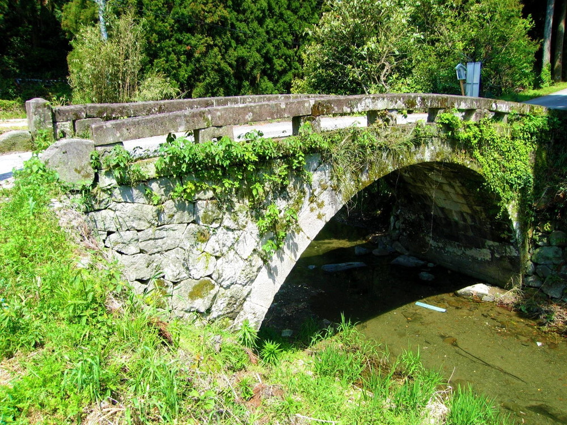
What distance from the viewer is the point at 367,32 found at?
11508 millimetres

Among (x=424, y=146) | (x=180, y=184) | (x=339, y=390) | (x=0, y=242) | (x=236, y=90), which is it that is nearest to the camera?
(x=0, y=242)

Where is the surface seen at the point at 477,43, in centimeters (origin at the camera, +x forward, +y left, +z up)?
(1346, -604, 526)

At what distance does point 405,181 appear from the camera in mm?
10047

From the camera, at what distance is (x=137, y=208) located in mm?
4484

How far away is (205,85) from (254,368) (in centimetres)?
1258

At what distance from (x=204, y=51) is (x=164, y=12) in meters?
1.83

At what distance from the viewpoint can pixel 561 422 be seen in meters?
5.74

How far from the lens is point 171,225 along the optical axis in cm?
473

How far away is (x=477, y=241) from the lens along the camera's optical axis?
10023 mm

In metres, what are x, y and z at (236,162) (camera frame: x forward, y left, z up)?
(5.00, 0.54, 0.58)

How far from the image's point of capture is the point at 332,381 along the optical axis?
19.2 ft

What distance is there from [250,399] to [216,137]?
2.84 metres

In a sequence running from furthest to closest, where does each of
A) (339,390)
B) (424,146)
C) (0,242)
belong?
1. (424,146)
2. (339,390)
3. (0,242)

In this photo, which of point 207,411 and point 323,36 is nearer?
point 207,411

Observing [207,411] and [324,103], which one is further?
[324,103]

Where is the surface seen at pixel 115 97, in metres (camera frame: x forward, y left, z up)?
(11.99, 4.66, 3.21)

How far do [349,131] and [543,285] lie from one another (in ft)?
19.7

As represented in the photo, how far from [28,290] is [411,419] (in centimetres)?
431

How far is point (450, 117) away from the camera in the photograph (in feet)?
23.7

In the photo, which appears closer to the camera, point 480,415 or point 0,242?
point 0,242

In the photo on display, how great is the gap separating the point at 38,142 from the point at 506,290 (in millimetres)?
9291

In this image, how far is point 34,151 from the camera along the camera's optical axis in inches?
185
